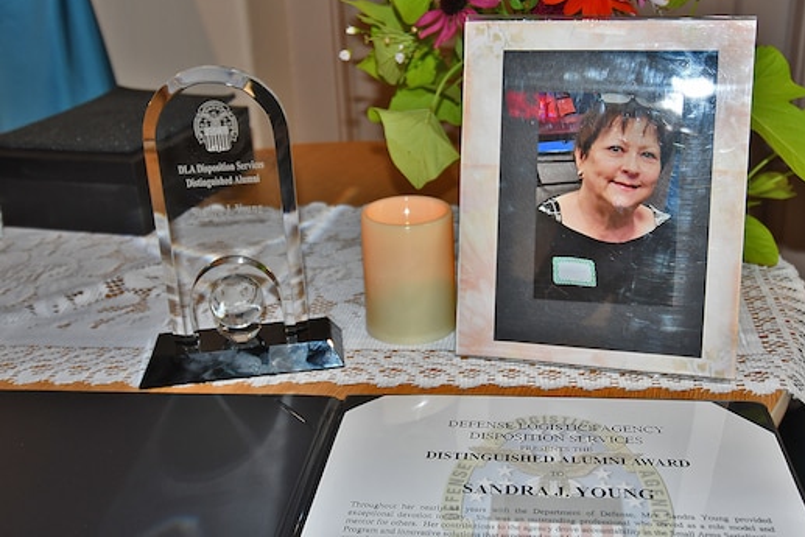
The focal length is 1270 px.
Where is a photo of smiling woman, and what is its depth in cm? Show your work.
Location: (611, 212)
Opposite edges: (592, 301), (634, 98)
Span in the image = sqrt((634 - 592)**2 + (301 - 98)**2) = 207 px
Physical span ~ 15.2 cm
Distance = focal length * physical span / span in the image = 1270 * 15.2 / 207 = 93.3 cm
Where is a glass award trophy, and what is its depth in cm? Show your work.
Location: (228, 234)
Opposite edges: (206, 66), (249, 374)
Span in the image = sqrt((249 - 206)**2 + (374 - 66)**2) = 311 px
Physical span ~ 23.7 cm
Distance = focal length * physical span / span in the image = 1270 * 23.7 / 311 = 96.8 cm
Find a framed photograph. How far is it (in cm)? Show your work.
Location: (606, 192)
Opposite edges: (597, 363), (612, 21)
Span in the image = sqrt((612 - 597)**2 + (363 - 21)**2) = 342 px
Physical span ~ 25.2 cm
Distance = focal length * physical span / span in the image = 1270 * 25.2 / 342 = 93.6 cm
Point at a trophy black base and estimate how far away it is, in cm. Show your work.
Location: (243, 355)
Opposite edges: (147, 366), (340, 343)
Span in the image = sqrt((340 - 147)**2 + (366 - 343)**2) = 194 px
Physical span ~ 14.9 cm
Distance = focal length * physical span / span in the image = 1270 * 14.9 / 194 = 97.5 cm
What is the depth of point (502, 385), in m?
0.939
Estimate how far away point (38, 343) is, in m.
1.017
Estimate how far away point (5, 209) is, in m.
1.248
